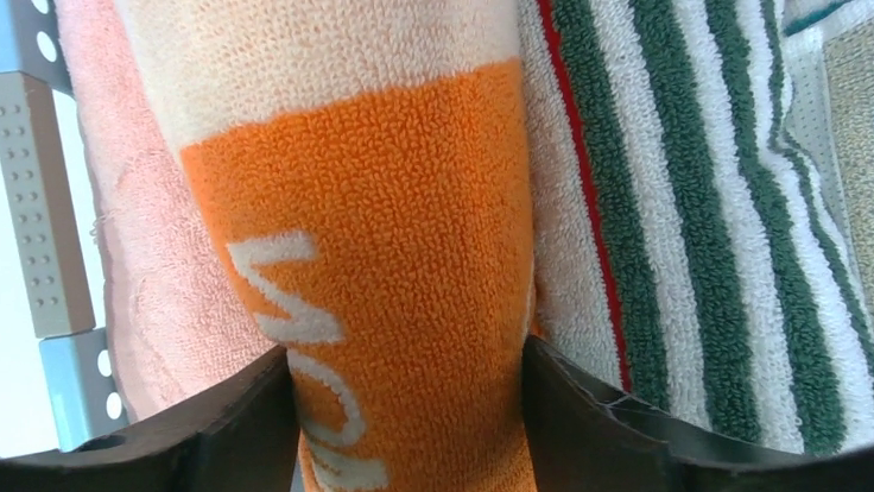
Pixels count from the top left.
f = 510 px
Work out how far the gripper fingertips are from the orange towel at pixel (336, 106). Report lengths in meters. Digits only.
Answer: 0.076
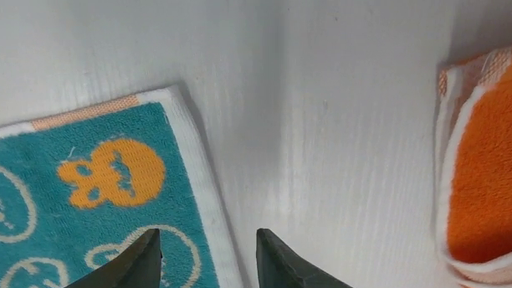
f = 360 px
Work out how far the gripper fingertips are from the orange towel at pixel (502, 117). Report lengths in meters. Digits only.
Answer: 0.148
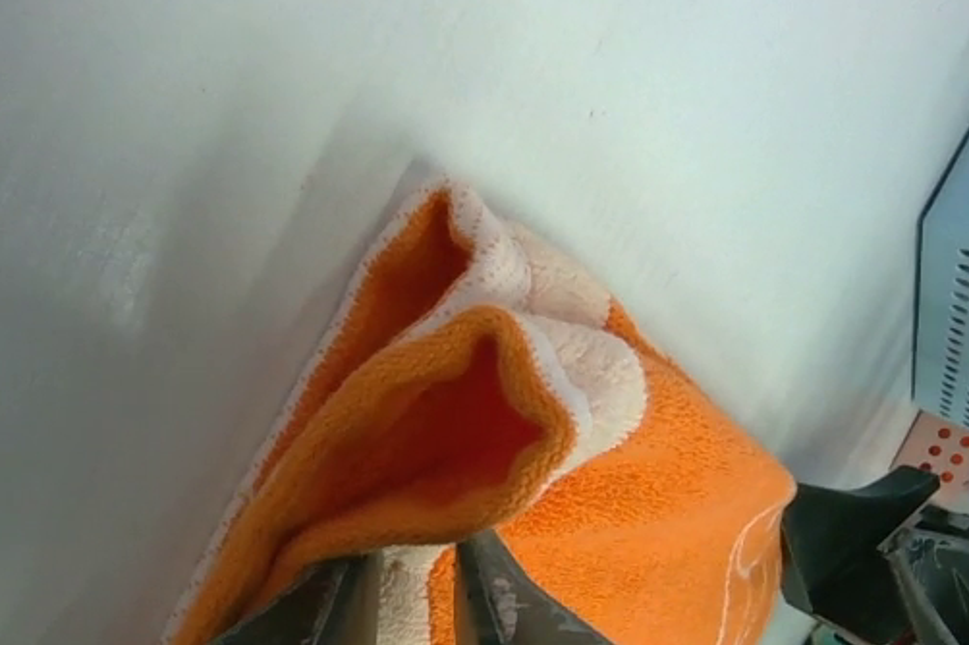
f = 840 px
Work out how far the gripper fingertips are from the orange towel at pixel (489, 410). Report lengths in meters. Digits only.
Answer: 0.031
